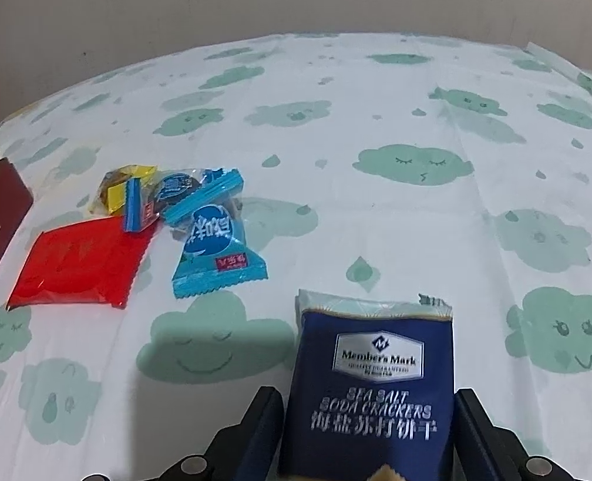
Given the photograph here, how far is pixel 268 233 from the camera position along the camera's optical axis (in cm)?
18.3

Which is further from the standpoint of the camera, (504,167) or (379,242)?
(504,167)

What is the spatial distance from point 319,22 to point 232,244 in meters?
1.077

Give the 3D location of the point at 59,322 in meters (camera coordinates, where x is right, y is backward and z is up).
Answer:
(-0.134, -0.166, -0.037)

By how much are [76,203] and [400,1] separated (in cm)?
103.7

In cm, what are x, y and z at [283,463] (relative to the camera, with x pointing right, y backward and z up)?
(-0.6, -9.3, -6.5)

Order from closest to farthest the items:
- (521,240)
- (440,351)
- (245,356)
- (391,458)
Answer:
(391,458)
(440,351)
(245,356)
(521,240)

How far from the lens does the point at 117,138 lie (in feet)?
1.011

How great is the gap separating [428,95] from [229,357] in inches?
10.31

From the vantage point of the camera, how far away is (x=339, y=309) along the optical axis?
126mm

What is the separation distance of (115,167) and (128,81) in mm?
269

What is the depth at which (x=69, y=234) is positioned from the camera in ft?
0.643

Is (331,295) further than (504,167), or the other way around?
(504,167)

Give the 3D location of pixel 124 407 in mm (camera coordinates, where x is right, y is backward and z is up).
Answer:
(-75, -128, -65)

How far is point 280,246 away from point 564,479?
149 mm

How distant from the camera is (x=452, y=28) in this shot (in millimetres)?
894

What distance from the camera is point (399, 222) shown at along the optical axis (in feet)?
0.578

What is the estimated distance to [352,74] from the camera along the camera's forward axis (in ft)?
1.067

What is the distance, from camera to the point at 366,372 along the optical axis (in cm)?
10.6

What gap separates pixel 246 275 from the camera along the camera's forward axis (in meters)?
0.161

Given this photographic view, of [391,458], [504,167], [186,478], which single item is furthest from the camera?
[504,167]

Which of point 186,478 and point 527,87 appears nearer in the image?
point 186,478

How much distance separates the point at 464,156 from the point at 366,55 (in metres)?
0.223
